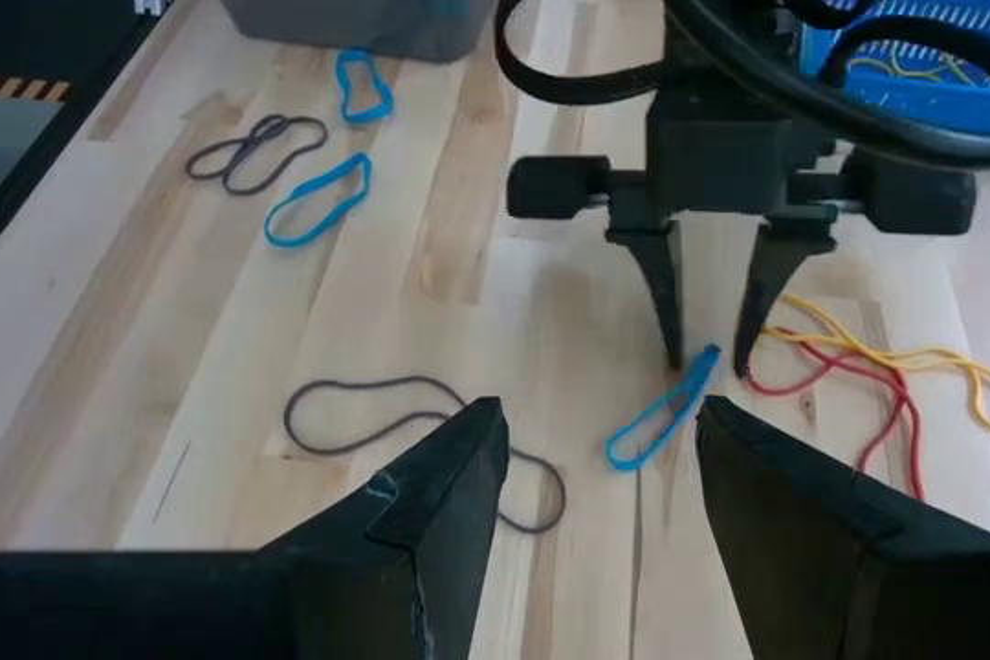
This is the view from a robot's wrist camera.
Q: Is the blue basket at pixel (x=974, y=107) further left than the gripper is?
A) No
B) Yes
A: A
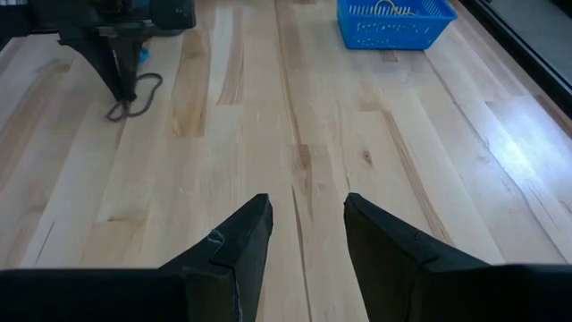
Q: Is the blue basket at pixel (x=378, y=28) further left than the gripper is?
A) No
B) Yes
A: A
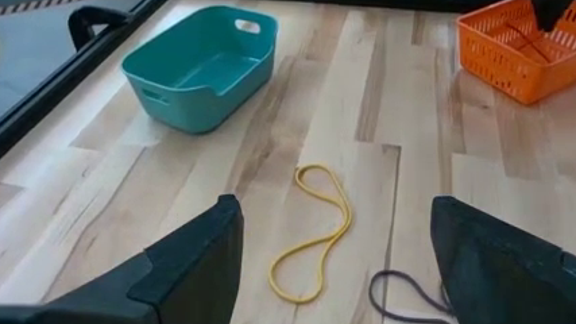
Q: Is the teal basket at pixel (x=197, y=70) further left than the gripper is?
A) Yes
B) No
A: A
